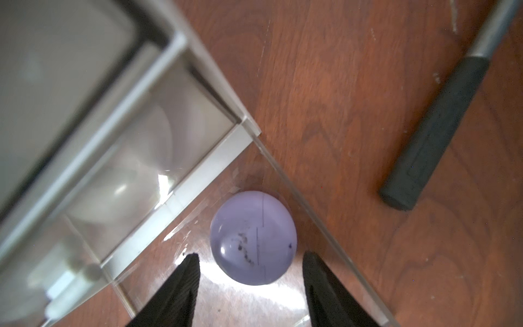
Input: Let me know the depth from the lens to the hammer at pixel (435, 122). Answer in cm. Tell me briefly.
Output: About 9.9 cm.
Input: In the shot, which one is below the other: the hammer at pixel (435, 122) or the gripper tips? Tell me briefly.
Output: The gripper tips appear below the hammer at pixel (435, 122) in the shot.
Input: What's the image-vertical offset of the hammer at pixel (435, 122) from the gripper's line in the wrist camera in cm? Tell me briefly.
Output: Roughly 6.1 cm up.
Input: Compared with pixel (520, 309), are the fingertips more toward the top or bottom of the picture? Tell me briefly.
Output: The fingertips are closer to the top edge than pixel (520, 309).
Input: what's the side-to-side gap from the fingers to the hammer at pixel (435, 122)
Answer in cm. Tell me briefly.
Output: Looks like 9.8 cm to the right.
